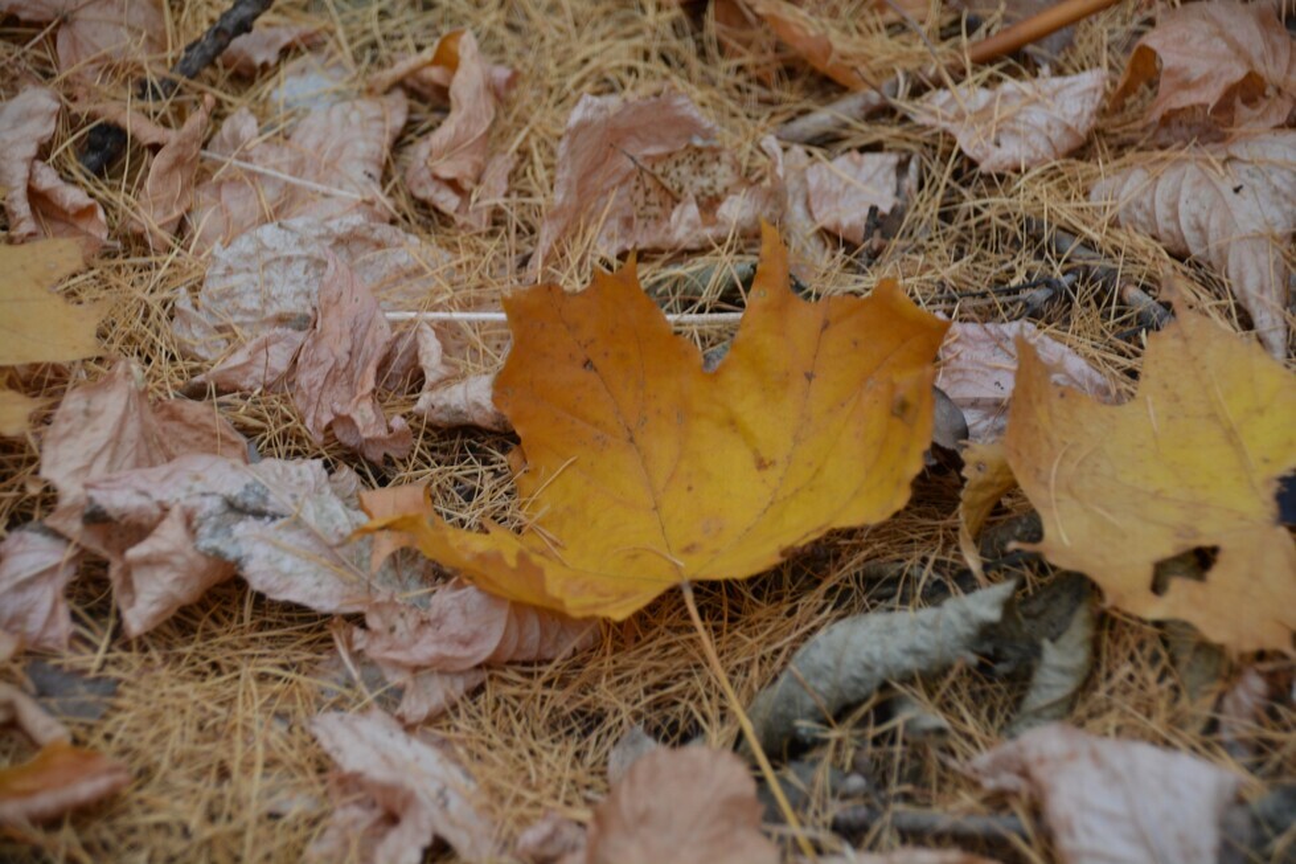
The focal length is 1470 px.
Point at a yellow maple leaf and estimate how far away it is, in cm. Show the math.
Location: (694, 437)
Endpoints: (369, 528), (932, 361)
Apparent size = √((932 − 369)² + (528 − 361)²) = 587 px
Actual size ≈ 13.4 cm
Distance from the camera = focal length × actual size ÷ apparent size = 1470 × 13.4 ÷ 587 = 33.6 cm
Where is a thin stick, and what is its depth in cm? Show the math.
Location: (503, 318)
Endpoints: (386, 315), (741, 318)
Apparent size = √((741 − 386)² + (318 − 315)²) = 355 px
Actual size ≈ 9.5 cm
Distance from the camera = focal length × actual size ÷ apparent size = 1470 × 9.5 ÷ 355 = 39.3 cm
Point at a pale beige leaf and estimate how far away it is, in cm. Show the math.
Location: (240, 535)
Endpoints: (97, 519), (419, 569)
Apparent size = √((419 − 97)² + (569 − 519)²) = 326 px
Actual size ≈ 7.4 cm
Distance from the camera = focal length × actual size ÷ apparent size = 1470 × 7.4 ÷ 326 = 33.4 cm
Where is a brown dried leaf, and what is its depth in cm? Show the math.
Location: (649, 179)
Endpoints: (557, 168), (782, 192)
Apparent size = √((782 − 557)² + (192 − 168)²) = 226 px
Actual size ≈ 6.5 cm
Distance from the camera = focal length × actual size ÷ apparent size = 1470 × 6.5 ÷ 226 = 42.3 cm
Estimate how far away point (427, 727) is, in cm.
32.3
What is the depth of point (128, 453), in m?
0.339
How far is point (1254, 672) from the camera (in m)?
0.304
